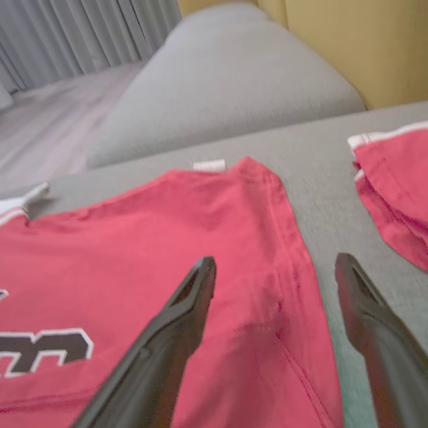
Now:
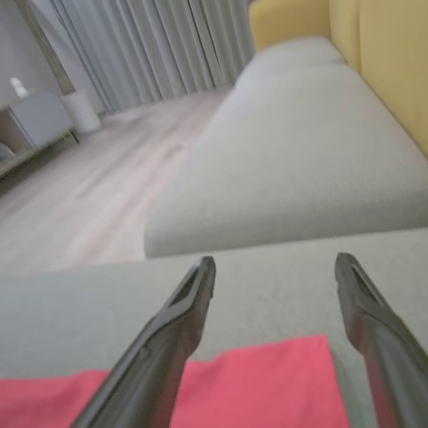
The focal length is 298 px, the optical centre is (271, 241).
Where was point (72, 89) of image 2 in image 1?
out of view
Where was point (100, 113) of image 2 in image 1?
[11, 92]
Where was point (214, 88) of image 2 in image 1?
[139, 60]
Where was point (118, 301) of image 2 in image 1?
[72, 185]
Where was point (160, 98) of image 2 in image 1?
[80, 71]
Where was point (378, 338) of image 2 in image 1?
on the gripper
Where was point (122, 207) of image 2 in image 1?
[52, 177]
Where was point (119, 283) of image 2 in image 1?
[69, 177]
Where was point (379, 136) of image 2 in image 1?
[305, 63]
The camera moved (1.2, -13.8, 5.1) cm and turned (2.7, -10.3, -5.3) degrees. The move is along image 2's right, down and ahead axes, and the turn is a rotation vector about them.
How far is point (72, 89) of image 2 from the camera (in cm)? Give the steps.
Match in image 1: out of view, so can't triangulate
Depth by eye ≈ 274.8 cm
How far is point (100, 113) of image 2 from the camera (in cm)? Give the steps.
Match in image 1: (11, 92)
Lens distortion: too large to triangulate
Depth by eye ≈ 350.2 cm
